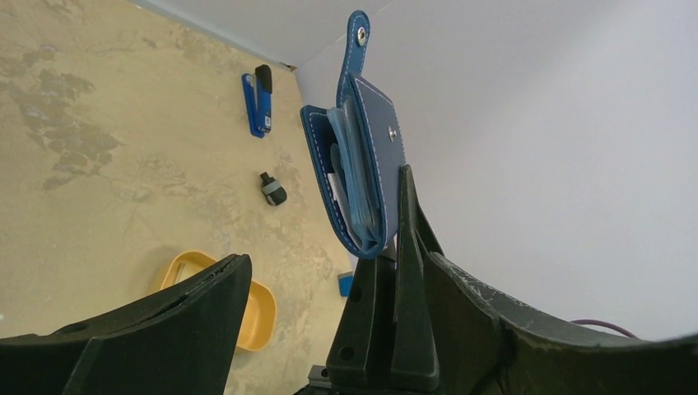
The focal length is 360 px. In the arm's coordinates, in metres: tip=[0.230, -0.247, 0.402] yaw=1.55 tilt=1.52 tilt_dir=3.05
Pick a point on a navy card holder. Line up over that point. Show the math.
Navy card holder: pixel (352, 131)
Going straight down, the gripper lands at: (12, 378)
Offset right in the image ≈ -0.013 m, after correcting for the viewing angle (in raw pixels, the point is right of the landing spot)
Offset up in the image ≈ 0.056 m
Image right, in the arm's axes = (cos(yaw), sin(yaw)) = (cos(1.55), sin(1.55)) = (0.021, 1.000)
Image up, in the arm's axes = (-sin(yaw), cos(yaw)) = (-1.000, 0.021)
Move = offset right × image right + offset up × image up = -0.013 × (0.021, 1.000) + 0.056 × (-1.000, 0.021) = (-0.056, -0.012) m
Goal = tip + move = (0.230, -0.247) + (-0.056, -0.012) = (0.174, -0.259) m
Distance to move = √((-0.056)² + (-0.012)²) = 0.057 m
Already lined up (within 0.02 m)? 0.057 ≥ 0.02, so no
